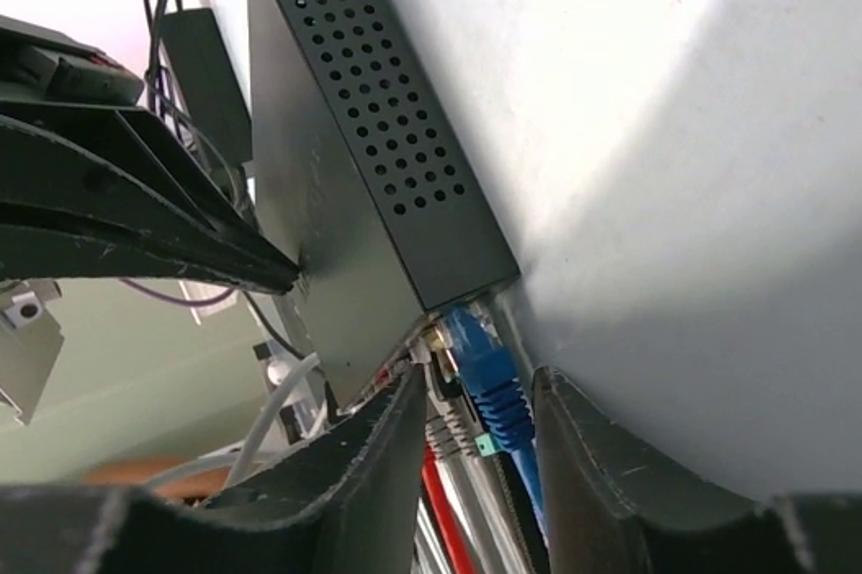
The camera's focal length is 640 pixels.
- pixel of the blue plug: [488, 367]
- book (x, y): book not visible
